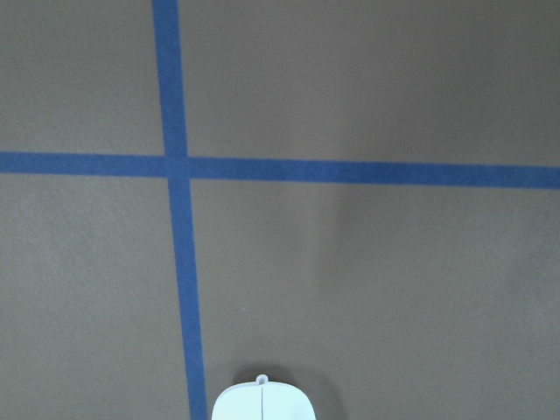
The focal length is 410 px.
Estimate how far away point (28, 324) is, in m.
0.216
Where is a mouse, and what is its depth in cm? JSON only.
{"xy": [263, 398], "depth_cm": 20.5}
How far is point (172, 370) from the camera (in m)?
0.222
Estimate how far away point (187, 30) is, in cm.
16.0
